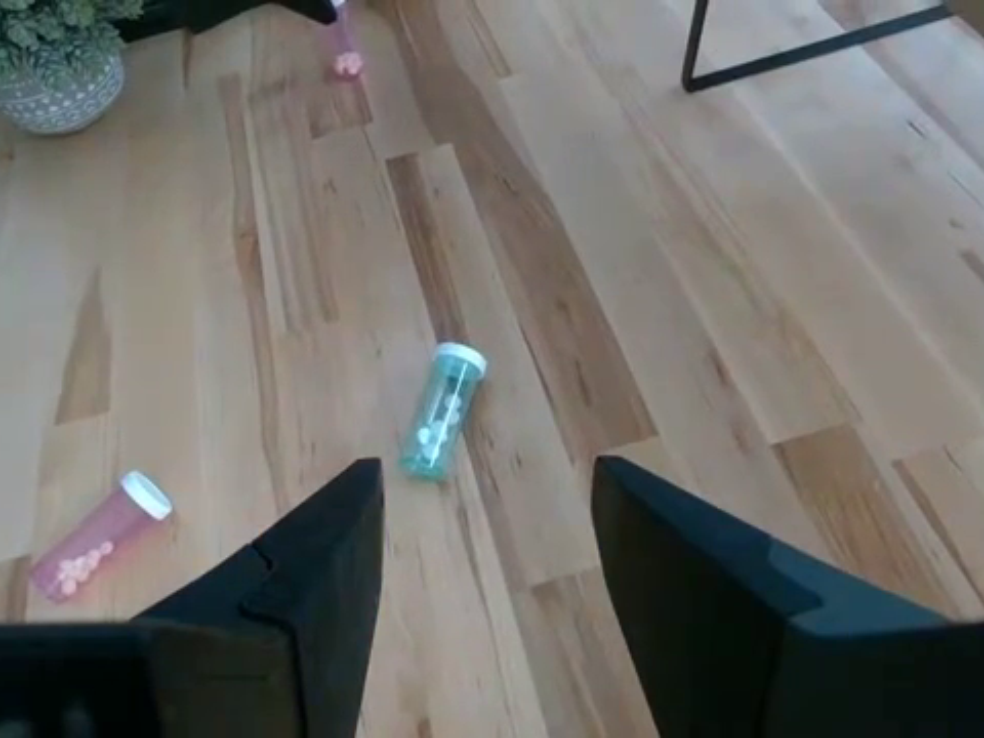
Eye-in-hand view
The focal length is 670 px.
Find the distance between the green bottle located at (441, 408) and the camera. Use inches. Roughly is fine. Looks like 13 in.
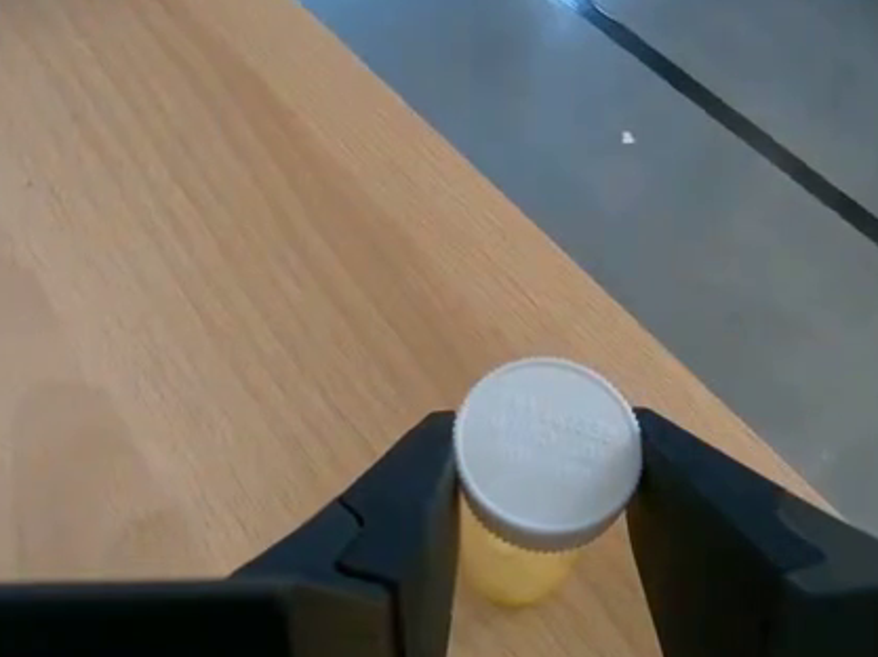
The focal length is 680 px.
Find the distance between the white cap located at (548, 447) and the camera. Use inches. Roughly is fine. Looks like 4 in.
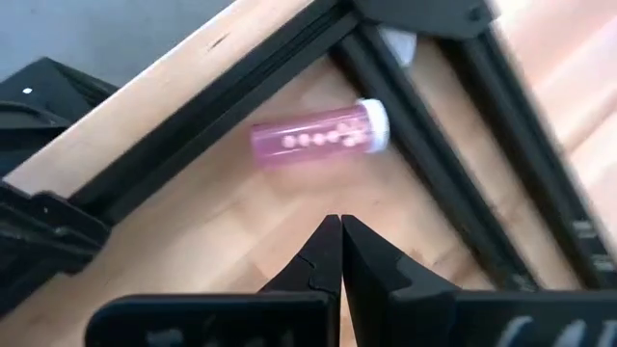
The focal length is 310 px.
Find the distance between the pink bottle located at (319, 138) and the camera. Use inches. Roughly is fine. Looks like 6 in.
